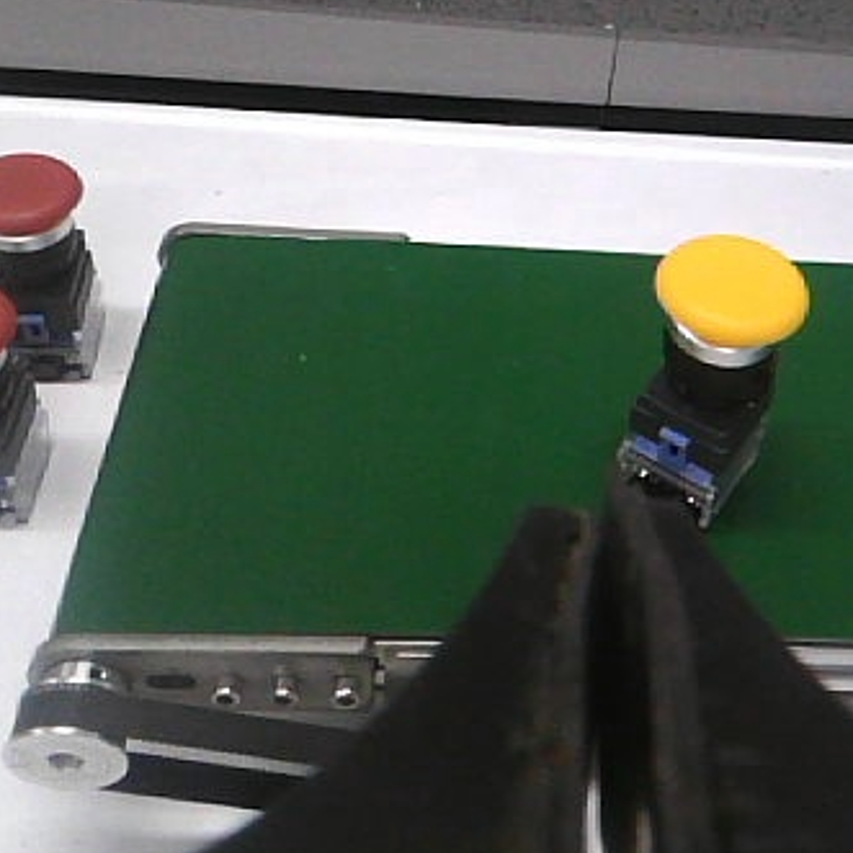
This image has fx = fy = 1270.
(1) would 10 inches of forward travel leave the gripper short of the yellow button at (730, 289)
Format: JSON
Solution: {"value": false}
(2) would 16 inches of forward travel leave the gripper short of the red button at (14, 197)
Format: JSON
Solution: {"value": false}
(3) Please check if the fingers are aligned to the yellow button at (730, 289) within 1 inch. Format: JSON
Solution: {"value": false}
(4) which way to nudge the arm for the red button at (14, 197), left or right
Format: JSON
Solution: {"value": "left"}
